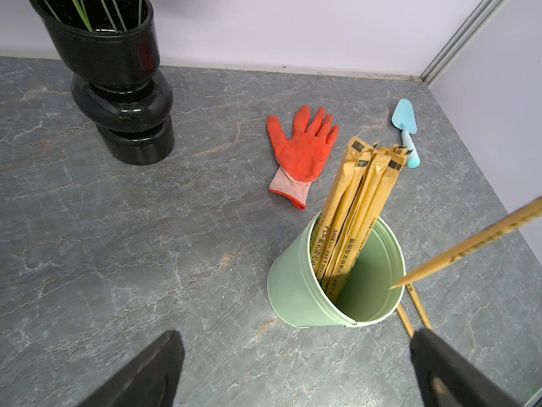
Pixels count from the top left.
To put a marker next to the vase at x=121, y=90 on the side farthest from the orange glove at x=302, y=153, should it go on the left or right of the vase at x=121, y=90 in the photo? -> Left.
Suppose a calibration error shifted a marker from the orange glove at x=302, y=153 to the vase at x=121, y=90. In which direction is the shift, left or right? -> Left.
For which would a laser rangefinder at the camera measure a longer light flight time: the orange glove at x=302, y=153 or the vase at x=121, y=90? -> The orange glove.
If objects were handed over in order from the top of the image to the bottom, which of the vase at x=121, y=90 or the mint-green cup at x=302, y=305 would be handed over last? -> The mint-green cup.
